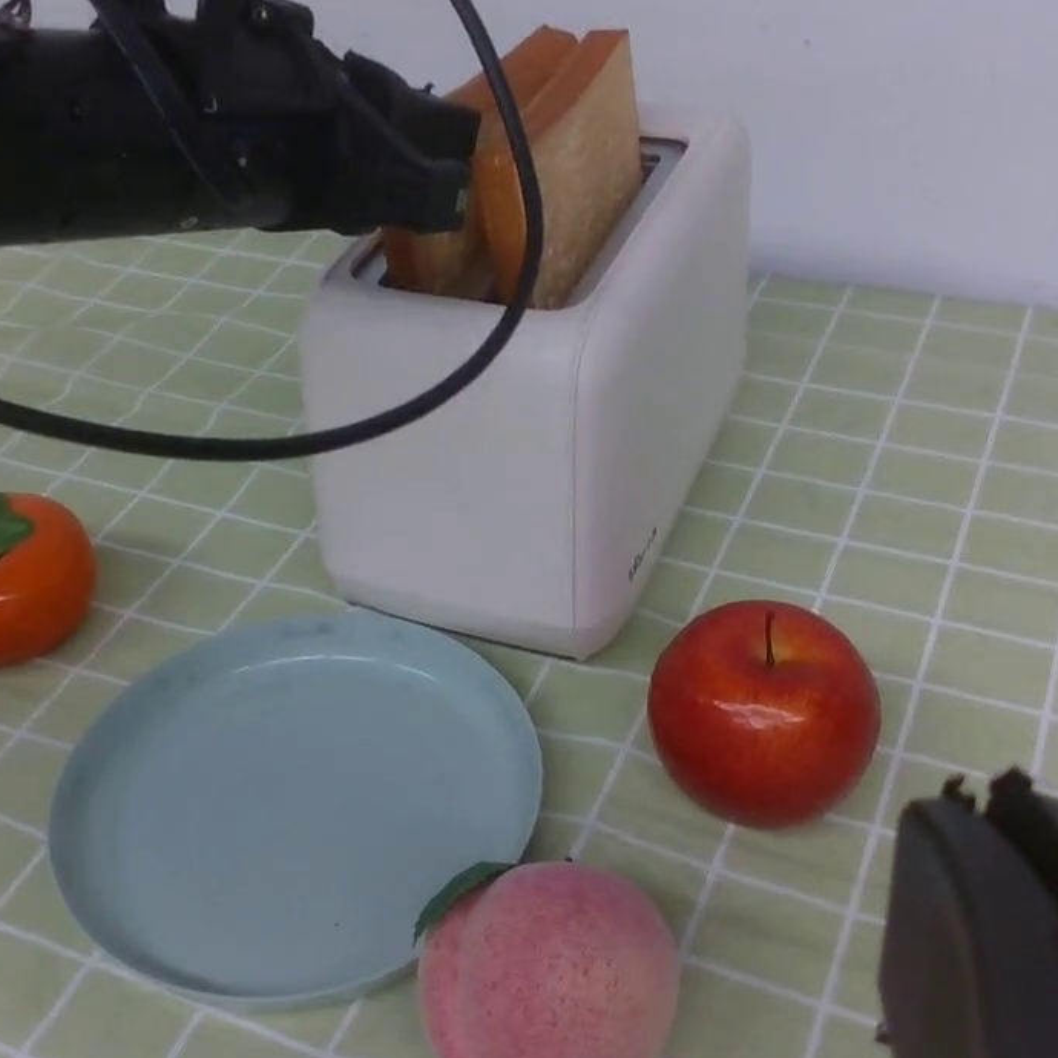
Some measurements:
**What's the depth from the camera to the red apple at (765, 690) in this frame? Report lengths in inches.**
18.5 inches from the camera.

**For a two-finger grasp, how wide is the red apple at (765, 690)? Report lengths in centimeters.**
About 7.9 centimeters, judging by the image.

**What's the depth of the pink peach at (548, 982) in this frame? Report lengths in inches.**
Approximately 15.6 inches.

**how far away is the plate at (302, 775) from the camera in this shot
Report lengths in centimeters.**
It's about 54.9 centimeters away.

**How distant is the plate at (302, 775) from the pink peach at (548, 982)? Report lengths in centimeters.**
Roughly 17.8 centimeters in a straight line.

